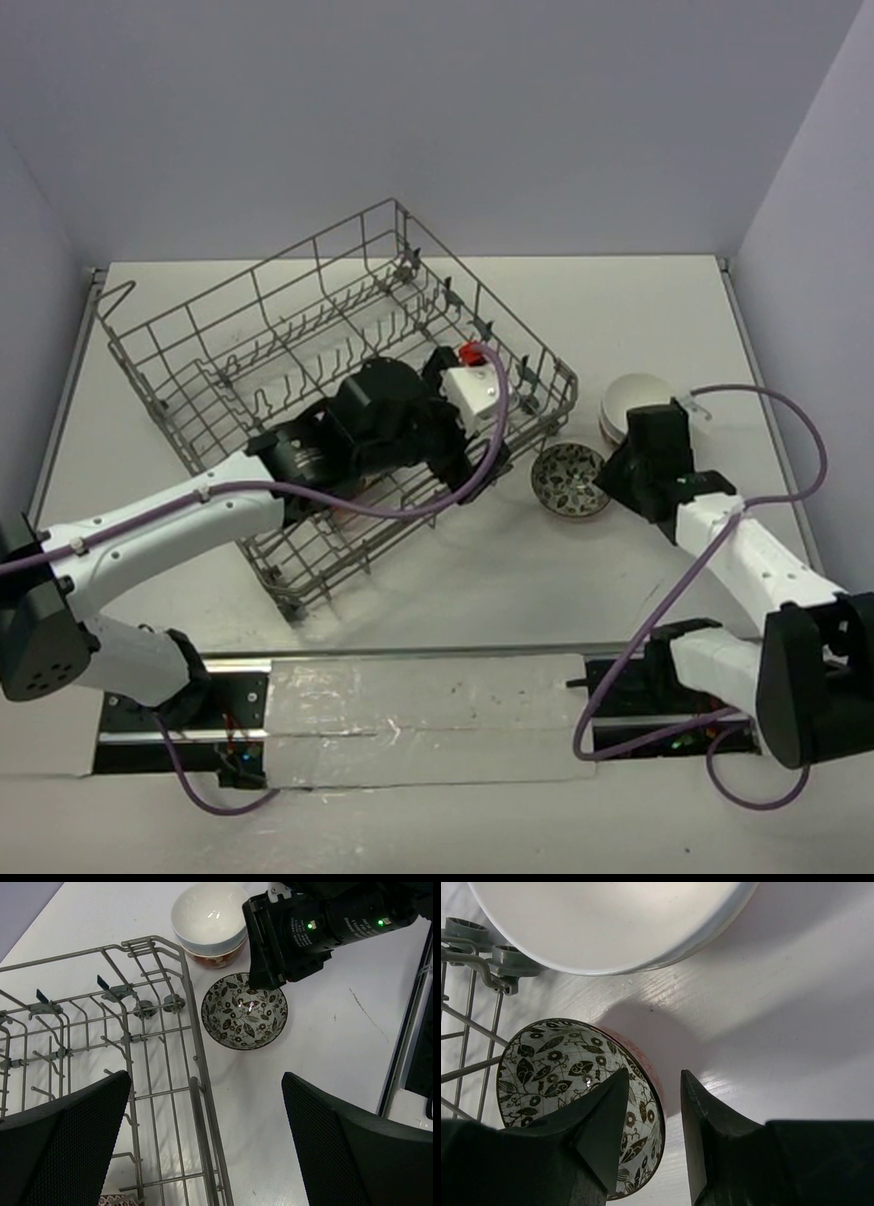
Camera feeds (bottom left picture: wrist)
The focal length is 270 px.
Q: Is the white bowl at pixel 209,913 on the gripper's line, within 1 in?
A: no
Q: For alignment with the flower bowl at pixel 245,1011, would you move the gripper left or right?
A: right
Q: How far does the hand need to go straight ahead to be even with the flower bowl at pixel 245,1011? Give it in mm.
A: about 219 mm
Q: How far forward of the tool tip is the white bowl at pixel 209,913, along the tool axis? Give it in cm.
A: about 36.1 cm
